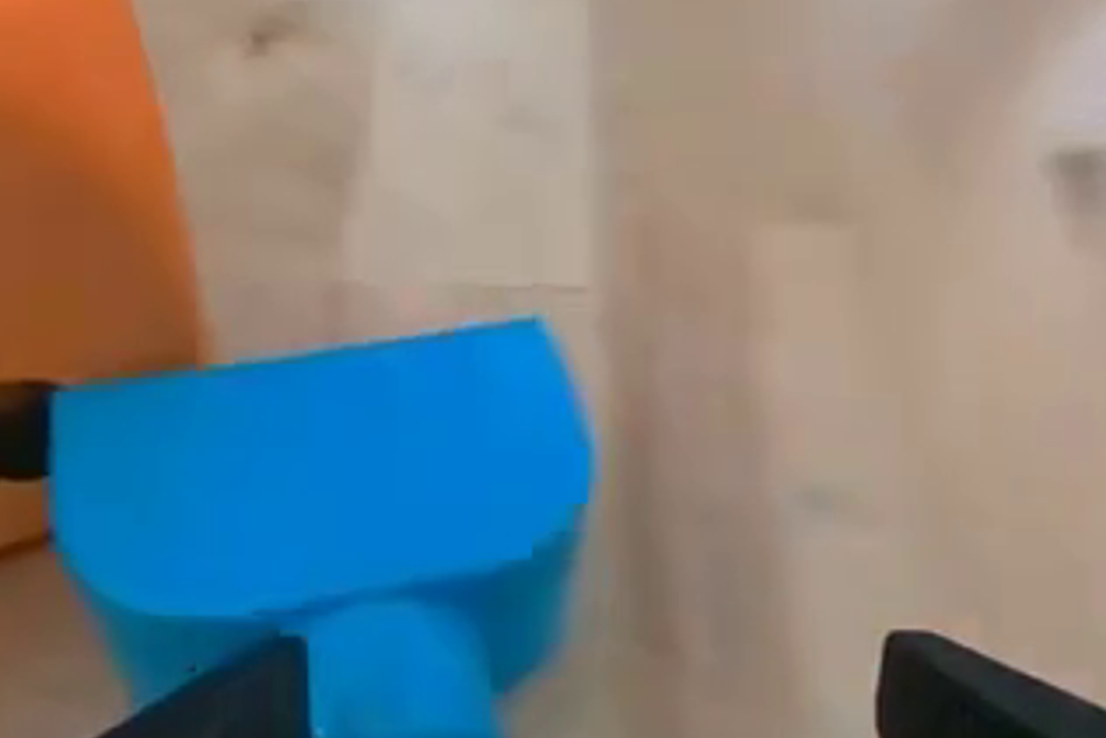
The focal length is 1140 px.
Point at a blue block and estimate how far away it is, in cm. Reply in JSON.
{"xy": [330, 494], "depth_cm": 13.4}
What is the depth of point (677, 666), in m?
0.160
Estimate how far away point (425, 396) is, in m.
0.143
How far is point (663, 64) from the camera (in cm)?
26.2
